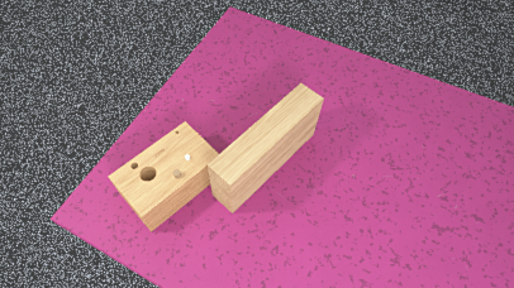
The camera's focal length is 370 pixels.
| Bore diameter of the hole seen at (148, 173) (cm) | 2.8 cm |
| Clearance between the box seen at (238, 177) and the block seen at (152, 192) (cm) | 1.8 cm |
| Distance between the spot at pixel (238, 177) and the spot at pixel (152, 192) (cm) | 14.8 cm |
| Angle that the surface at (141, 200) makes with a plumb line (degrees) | 90 degrees |
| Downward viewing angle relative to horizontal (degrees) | 59 degrees |
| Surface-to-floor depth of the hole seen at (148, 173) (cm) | 4.5 cm |
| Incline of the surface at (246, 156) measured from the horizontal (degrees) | 0 degrees |
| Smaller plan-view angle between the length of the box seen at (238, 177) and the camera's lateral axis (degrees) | 47 degrees |
